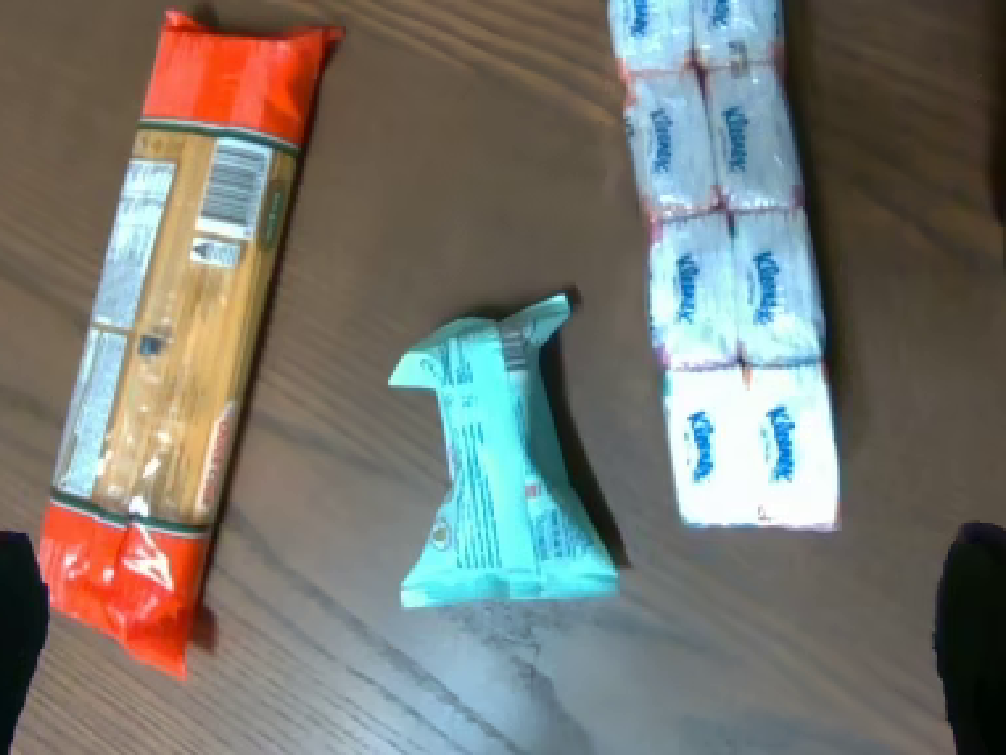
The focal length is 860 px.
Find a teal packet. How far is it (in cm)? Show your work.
Pixel: (516, 547)
Opposite edges: (493, 324), (510, 598)
Apparent span = √((510 - 493)² + (598 - 324)²) = 275 px
Physical span ≈ 11.0 cm
Distance = focal length · physical span / apparent span = 860 · 11.0 / 275 = 34.4 cm
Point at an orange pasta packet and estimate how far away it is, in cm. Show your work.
Pixel: (223, 125)
Opposite edges: (104, 632), (248, 39)
Apparent span = √((248 - 104)² + (632 - 39)²) = 610 px
Physical span ≈ 27.6 cm
Distance = focal length · physical span / apparent span = 860 · 27.6 / 610 = 38.9 cm
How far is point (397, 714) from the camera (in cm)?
37.1
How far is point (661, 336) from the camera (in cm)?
29.7
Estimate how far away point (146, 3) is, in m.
0.461
